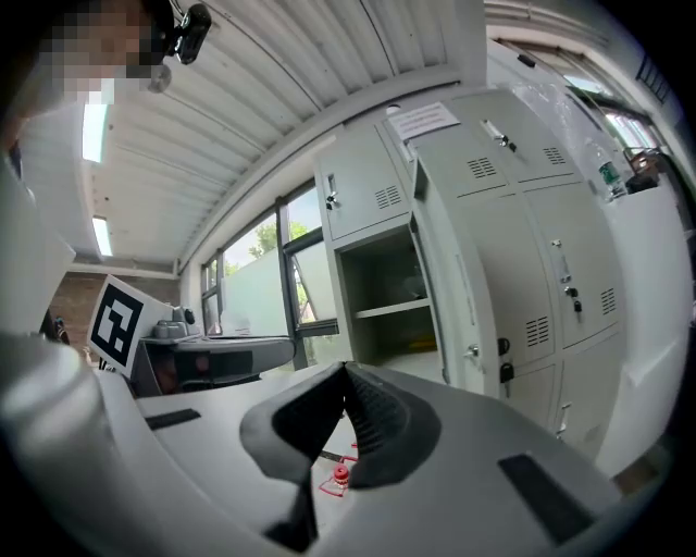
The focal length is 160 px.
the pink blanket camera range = pink blanket not visible
